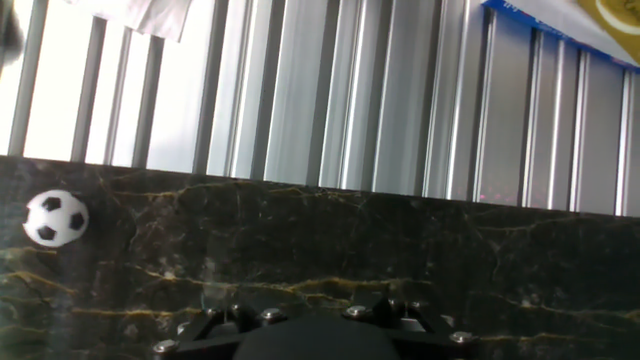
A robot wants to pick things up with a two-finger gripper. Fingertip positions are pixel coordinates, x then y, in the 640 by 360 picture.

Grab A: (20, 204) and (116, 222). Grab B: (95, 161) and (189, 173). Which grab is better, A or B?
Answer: A

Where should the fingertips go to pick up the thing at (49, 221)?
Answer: [[67, 260], [68, 175]]

